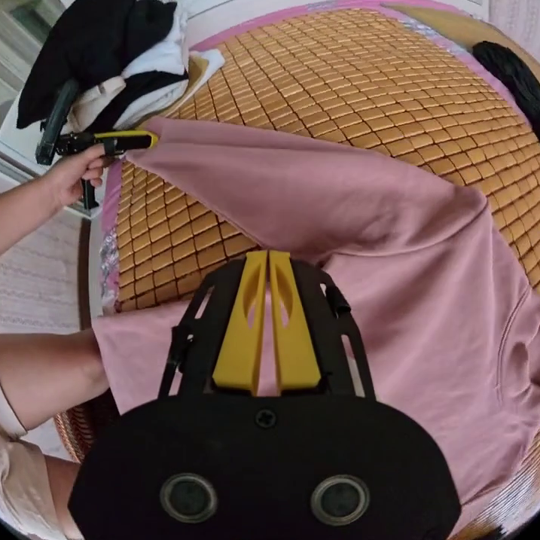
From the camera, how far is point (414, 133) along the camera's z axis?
0.245m

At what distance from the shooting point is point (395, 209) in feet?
0.754

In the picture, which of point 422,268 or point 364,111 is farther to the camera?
point 364,111

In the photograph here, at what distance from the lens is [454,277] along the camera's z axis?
0.631 ft

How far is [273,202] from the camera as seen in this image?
0.887 feet

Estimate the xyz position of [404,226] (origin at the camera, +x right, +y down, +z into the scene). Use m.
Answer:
(0.162, -0.050, 0.220)

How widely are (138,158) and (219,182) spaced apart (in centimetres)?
23.7

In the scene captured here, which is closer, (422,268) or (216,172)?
(422,268)

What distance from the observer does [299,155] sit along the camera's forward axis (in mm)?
263

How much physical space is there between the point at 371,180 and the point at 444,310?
7.21 inches

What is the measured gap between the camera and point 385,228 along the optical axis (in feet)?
0.748

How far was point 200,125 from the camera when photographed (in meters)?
0.333

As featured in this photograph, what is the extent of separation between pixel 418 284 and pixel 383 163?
0.159m

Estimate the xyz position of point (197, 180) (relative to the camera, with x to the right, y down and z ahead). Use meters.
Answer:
(-0.118, -0.144, 0.312)

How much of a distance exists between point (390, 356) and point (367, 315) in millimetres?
52

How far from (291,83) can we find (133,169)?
1.270 ft

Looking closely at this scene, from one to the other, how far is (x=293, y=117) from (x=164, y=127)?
277 millimetres

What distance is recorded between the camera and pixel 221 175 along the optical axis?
11.68 inches

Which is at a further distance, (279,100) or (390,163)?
(279,100)

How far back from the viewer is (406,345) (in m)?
0.195

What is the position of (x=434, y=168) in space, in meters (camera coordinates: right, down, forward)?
(0.240, -0.142, 0.229)
